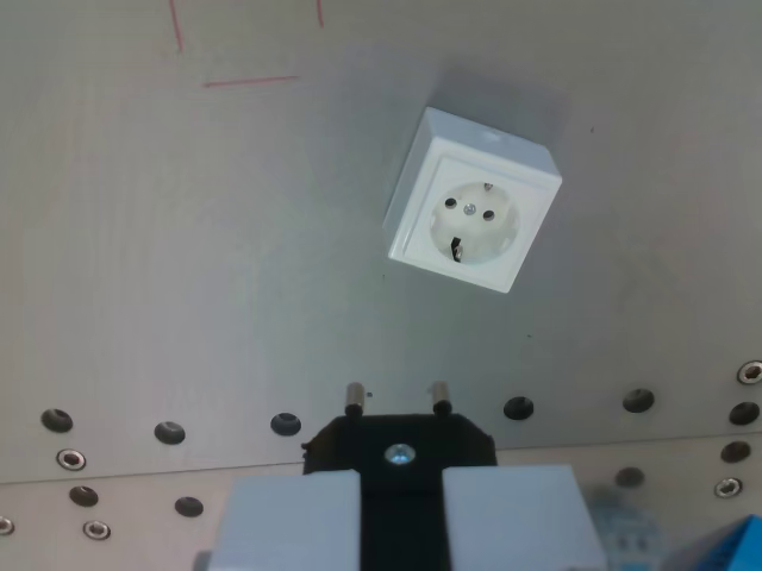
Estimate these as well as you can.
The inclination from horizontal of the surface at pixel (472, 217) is 2°.
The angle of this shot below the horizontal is 62°.
